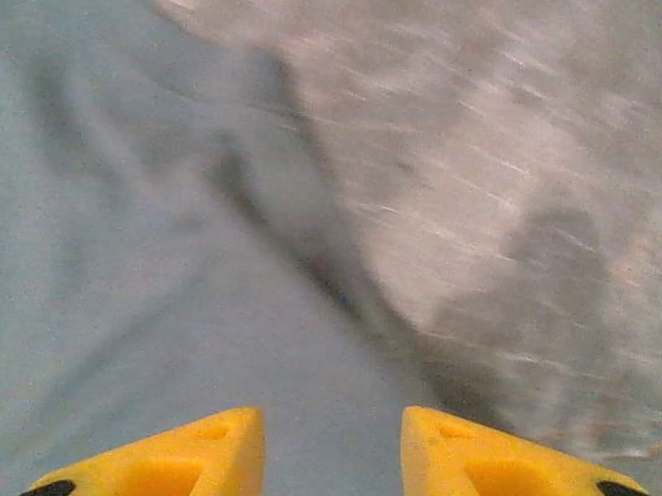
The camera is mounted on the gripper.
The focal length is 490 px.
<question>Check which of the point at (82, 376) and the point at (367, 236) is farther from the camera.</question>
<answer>point at (82, 376)</answer>
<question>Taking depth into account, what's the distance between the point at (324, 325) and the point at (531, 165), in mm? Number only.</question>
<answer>94</answer>
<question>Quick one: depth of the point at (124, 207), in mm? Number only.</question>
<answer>230</answer>
